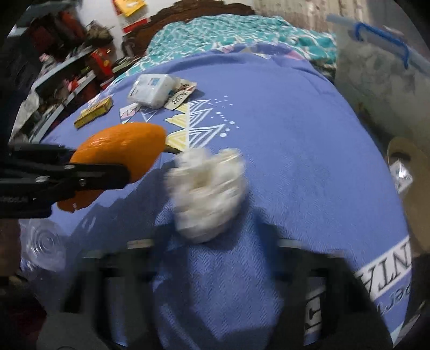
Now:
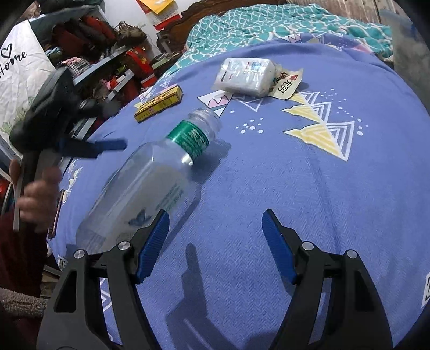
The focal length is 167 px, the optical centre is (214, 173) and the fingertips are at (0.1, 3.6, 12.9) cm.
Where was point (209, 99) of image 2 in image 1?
[125, 111]
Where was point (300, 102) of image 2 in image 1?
[182, 111]
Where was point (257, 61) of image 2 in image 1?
[158, 77]
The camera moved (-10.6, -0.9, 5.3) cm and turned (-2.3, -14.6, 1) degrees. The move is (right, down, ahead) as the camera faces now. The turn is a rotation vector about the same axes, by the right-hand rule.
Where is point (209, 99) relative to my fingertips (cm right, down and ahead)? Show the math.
In image 1: (125, 111)
Lens distortion: too large to triangulate
Estimated depth: about 28.7 cm
Right of the camera: about -0.9 cm
Down from the camera: about -13.7 cm
From the fingertips = (right, down, depth) - fingertips = (-0.9, -13.7, 28.7) - (0.1, 3.6, 12.9) = (-1.0, -17.3, 15.8) cm
Between the fingers? no
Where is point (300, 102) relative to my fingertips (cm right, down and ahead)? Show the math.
In image 1: (182, 111)
Lens distortion: too large to triangulate
Estimated depth: about 18.9 cm
Right of the camera: about 11.7 cm
Down from the camera: about -9.6 cm
From the fingertips = (right, down, depth) - fingertips = (11.7, -9.6, 18.9) - (0.1, 3.6, 12.9) = (11.6, -13.2, 6.0) cm
Between the fingers? no
